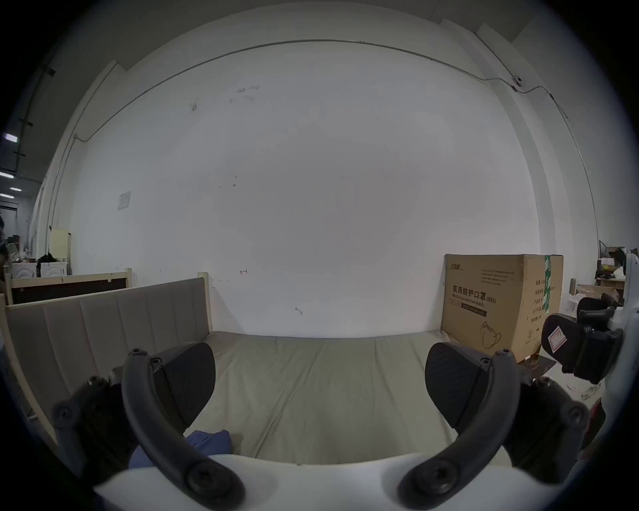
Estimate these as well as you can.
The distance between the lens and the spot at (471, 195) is 40.3in.
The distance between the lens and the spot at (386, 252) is 41.5in.
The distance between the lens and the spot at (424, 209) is 41.1in.
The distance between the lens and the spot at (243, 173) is 42.1in.
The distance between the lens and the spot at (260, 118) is 42.0in.
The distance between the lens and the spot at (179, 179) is 42.3in.
